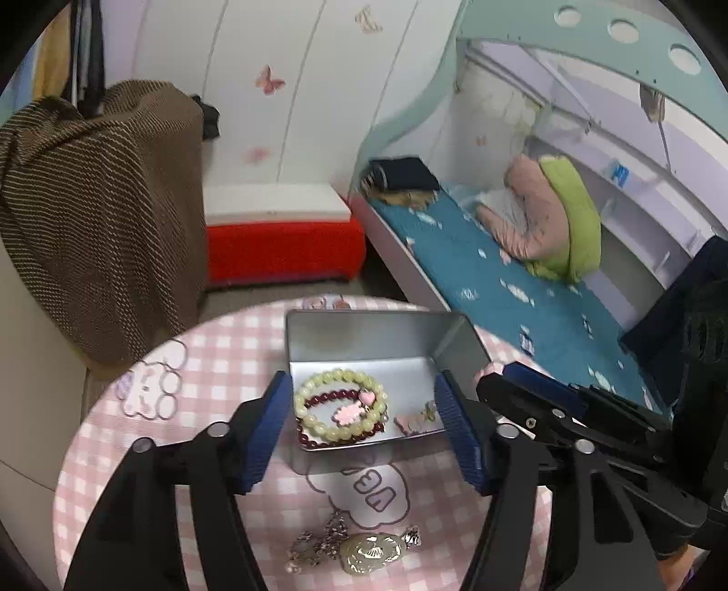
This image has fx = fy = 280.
greater camera distance (the pink hair clip located at 417,421, the red-covered bench located at 282,246):
the red-covered bench
the round table located at 219,346 z-depth:
21.7 centimetres
sensor-to-open silver tin located at 364,337 distance:
21.6 centimetres
closer: the blue-sheeted bed located at 510,277 or the pink fish-shaped charm located at 348,413:
the pink fish-shaped charm
the surface at 265,360 range from camera:
22.1 centimetres
the red-covered bench located at 282,246–the pink fish-shaped charm located at 348,413 distance:
98.7 centimetres
the open silver tin located at 364,337–the small pink heart located at 366,397 distance:
4.7 centimetres
